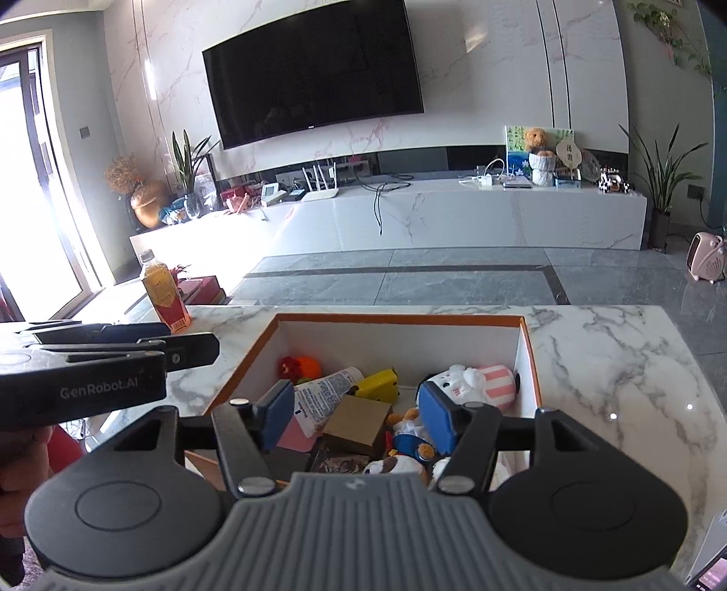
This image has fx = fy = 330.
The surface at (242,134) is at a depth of 1.69 metres.
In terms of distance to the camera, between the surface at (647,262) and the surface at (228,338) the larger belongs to the surface at (647,262).
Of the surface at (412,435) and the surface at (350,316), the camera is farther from the surface at (350,316).
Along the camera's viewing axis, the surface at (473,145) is 1.53 metres out.
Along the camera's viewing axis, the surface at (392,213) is 1.61 metres out.
